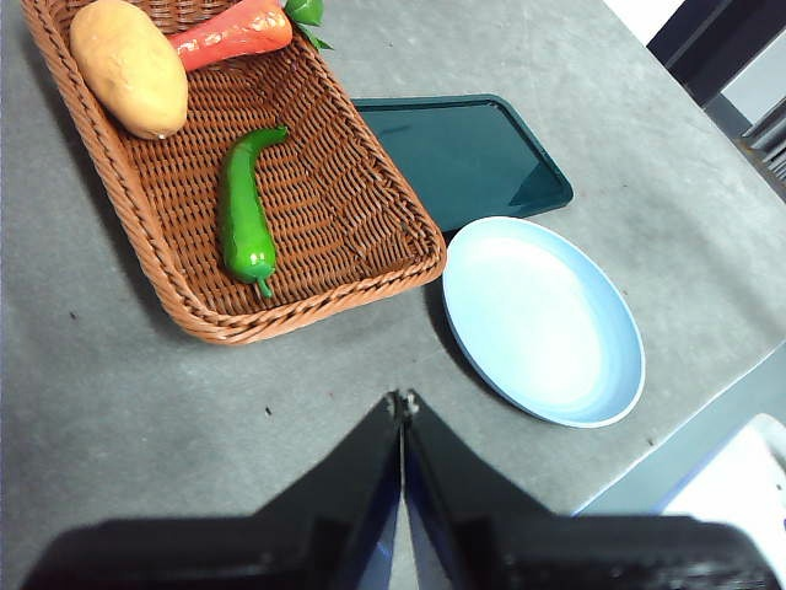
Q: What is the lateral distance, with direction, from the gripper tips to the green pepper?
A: Close to 10.2 centimeters to the left.
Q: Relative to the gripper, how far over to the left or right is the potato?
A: It comes to 16.9 centimeters to the left.
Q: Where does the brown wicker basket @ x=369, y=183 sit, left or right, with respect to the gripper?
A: Confirmed: left.
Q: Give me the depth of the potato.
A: I'd estimate 34.5 centimeters.
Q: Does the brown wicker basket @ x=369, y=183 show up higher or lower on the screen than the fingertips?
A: In the camera image, the brown wicker basket @ x=369, y=183 appears higher than the fingertips.
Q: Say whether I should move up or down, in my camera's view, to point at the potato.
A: Shift up.
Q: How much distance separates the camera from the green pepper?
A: Roughly 35.8 centimeters.
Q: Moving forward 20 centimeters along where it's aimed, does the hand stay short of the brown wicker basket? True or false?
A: True
